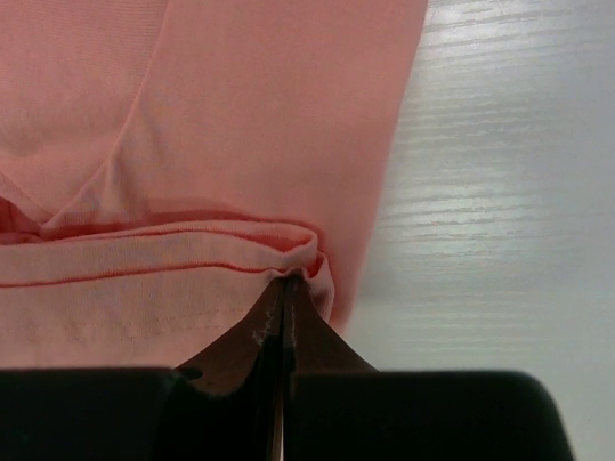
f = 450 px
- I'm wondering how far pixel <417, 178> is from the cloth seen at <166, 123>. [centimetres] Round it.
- Approx. 7 centimetres
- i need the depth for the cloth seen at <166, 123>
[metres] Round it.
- Approx. 0.12 metres
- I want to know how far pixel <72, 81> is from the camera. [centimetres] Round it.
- Approx. 12 centimetres
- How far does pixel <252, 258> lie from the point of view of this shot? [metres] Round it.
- Approx. 0.14 metres
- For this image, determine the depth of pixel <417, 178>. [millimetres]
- Approx. 134 millimetres
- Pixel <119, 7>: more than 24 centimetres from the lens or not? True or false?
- False
